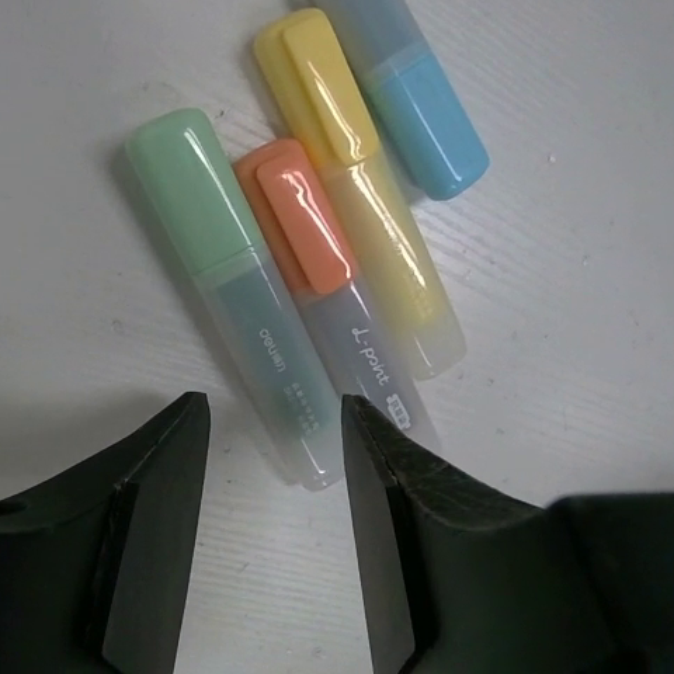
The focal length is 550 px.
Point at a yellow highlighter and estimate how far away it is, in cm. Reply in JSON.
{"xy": [301, 59], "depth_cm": 14.9}
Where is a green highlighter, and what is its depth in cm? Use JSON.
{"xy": [176, 155], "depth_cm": 14.3}
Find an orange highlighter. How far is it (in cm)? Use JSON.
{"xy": [285, 195], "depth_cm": 15.2}
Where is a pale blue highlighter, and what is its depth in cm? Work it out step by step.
Pixel: (407, 90)
Endpoints: (371, 105), (441, 68)
Size in the image = sqrt((441 - 371)^2 + (105 - 68)^2) = 79 px
Actual size: about 2.4 cm
Depth = focal length * actual size / size in the image = 550 * 2.4 / 79 = 16.7 cm
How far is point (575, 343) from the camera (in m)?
0.21
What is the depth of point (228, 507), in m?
0.17
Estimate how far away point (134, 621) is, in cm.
8.3
